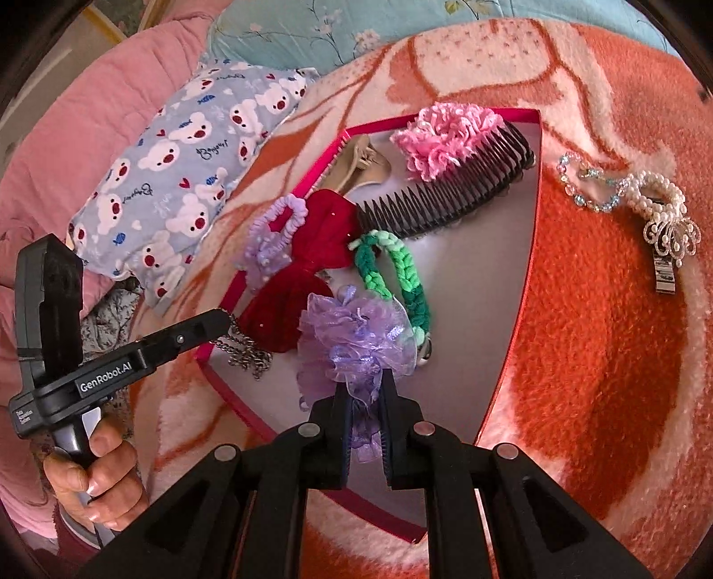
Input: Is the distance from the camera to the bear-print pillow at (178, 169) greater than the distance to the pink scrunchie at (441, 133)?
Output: Yes.
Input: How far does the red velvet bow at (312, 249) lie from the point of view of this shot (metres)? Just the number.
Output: 0.196
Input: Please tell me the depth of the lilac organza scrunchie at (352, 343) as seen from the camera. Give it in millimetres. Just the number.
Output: 112
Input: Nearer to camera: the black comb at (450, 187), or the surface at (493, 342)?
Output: surface at (493, 342)
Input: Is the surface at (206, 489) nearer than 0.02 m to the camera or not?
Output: No.
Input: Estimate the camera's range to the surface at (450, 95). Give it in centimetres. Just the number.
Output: 23.6
